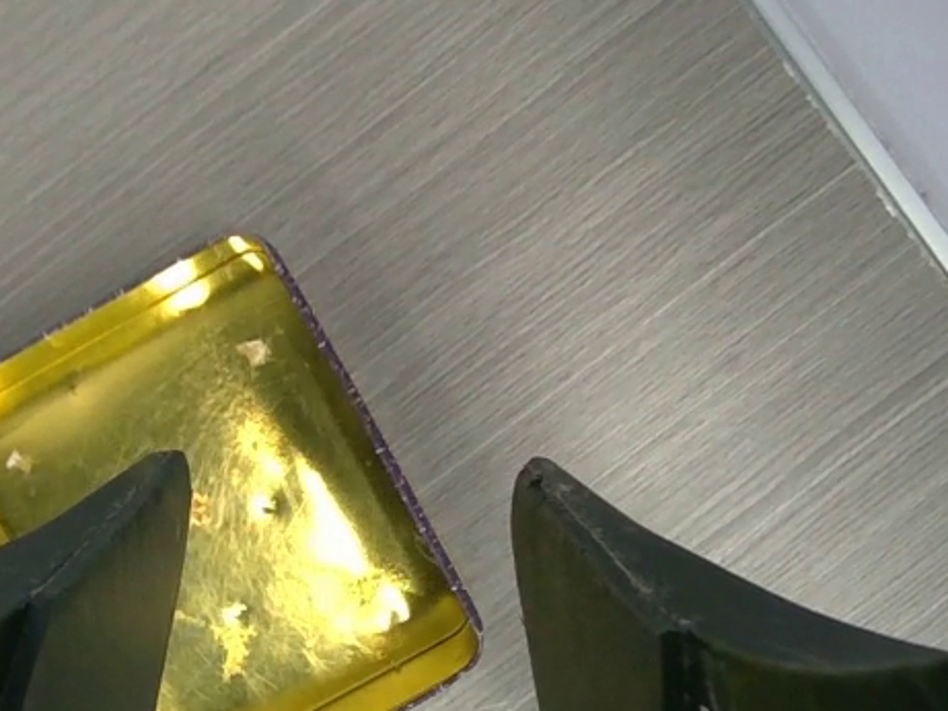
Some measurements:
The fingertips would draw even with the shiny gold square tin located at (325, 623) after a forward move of 3.8 centimetres.
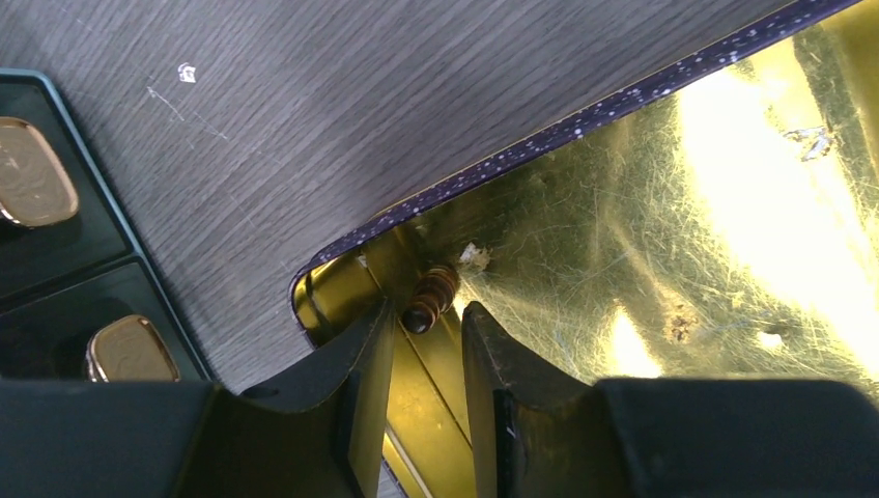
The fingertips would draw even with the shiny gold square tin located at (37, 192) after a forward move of 3.7 centimetres.
